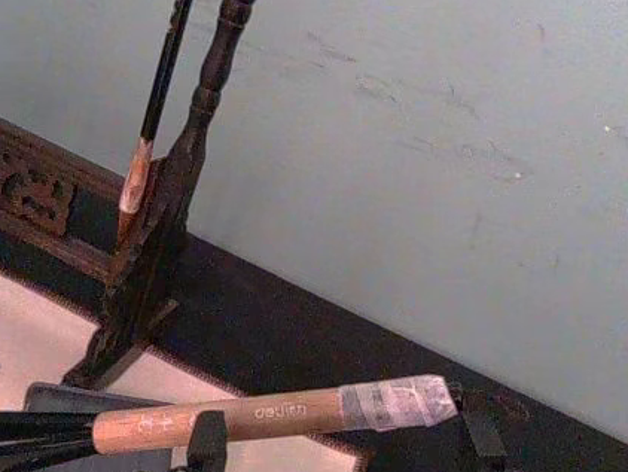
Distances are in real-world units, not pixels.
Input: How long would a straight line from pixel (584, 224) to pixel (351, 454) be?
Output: About 232 mm, straight-line.
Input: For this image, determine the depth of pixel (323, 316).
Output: Roughly 459 mm from the viewpoint.
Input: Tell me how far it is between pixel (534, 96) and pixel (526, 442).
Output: Looks like 240 mm.
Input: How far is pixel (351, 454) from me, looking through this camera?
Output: Looks like 333 mm.
